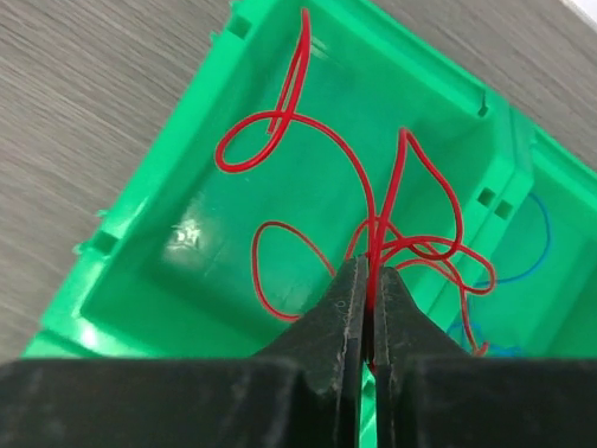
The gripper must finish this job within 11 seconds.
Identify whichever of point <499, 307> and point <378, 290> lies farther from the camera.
Point <499, 307>.
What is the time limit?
The time limit is 11 seconds.
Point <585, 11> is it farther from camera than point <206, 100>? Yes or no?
Yes.
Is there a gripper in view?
Yes, a dark gripper is visible at the bottom of the photo.
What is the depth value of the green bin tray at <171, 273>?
Approx. 26.6 centimetres.
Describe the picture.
A dark gripper holds a looped red cord over green plastic bins on a wood-grain surface, with something thin and blue in the bin on the right.
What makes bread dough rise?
Yeast
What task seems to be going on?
The gripper seems to be picking up or moving a tangled red cord at the bins.
